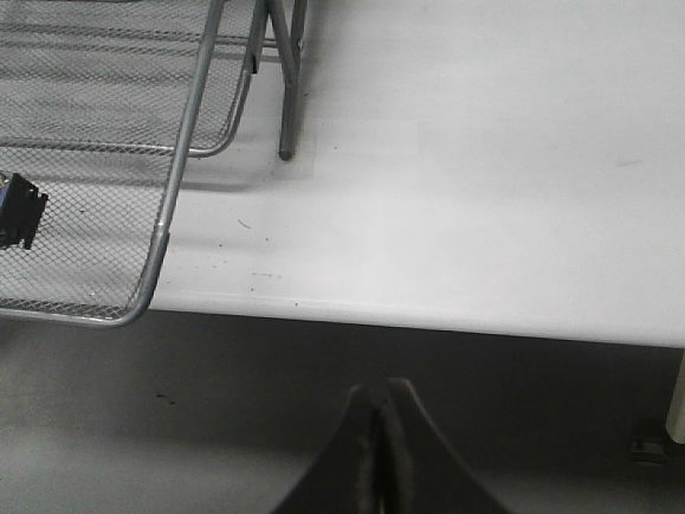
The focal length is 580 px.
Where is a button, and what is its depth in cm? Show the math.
Location: (21, 212)
Endpoints: (24, 178), (24, 248)
Size in the image = 248 - 178 = 70 px
Actual size: about 3.8 cm
Distance = focal length * actual size / size in the image = 580 * 3.8 / 70 = 31.5 cm
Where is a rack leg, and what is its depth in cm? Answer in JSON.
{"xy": [286, 83], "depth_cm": 43.0}
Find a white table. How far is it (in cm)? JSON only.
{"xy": [497, 178], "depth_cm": 41.4}
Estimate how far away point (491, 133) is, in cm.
42.8
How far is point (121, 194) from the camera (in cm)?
42.5
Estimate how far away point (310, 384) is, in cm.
112.4
